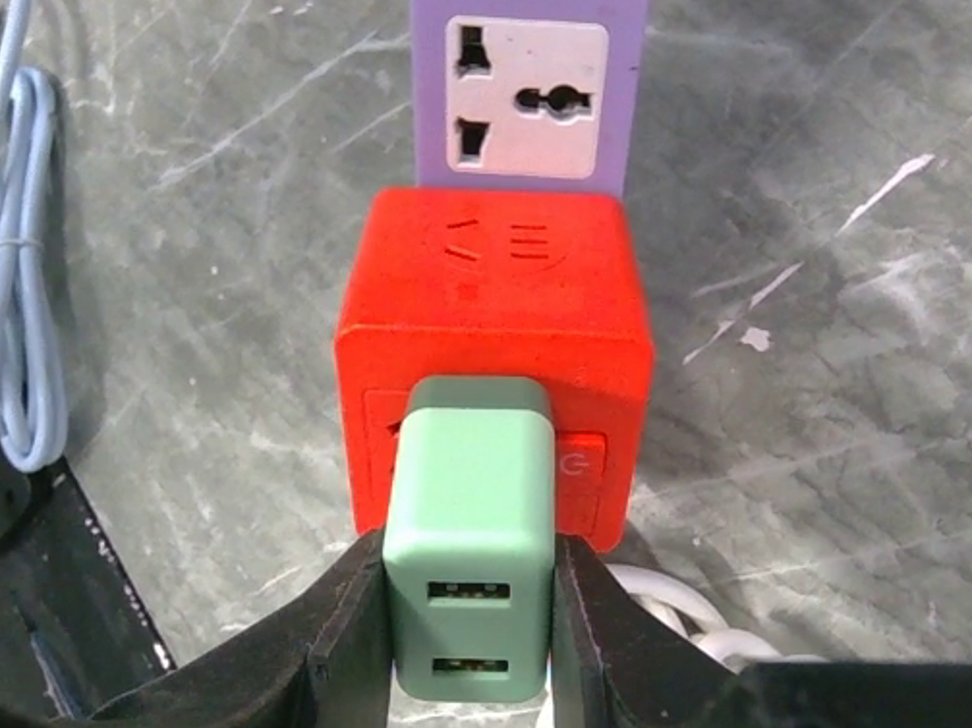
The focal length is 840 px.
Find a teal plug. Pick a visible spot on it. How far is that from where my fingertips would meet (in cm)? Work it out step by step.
Where the fingertips would meet: pixel (479, 551), depth ≈ 14.9 cm
Teal plug: pixel (470, 503), depth ≈ 12.9 cm
Forward = object depth − fingertip depth = 12.9 − 14.9 = -2.0 cm
Right of the fingertips ≈ -0.1 cm
Down from the fingertips ≈ -1.0 cm
Total distance = √(forward² + right² + down²) = √((-2.0)² + (-0.1)² + (-1.0)²) = 2.2 cm
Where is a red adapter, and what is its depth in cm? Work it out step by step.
Pixel: (493, 284)
Opposite edges: (336, 351), (650, 377)
Span in the image = √((650 − 336)² + (377 − 351)²) = 315 px
Real span ≈ 5.8 cm
Depth = focal length × real span ÷ span in the image = 840 × 5.8 ÷ 315 = 15.5 cm
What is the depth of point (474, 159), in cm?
18.8
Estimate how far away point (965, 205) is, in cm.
21.2
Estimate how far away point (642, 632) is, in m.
0.099
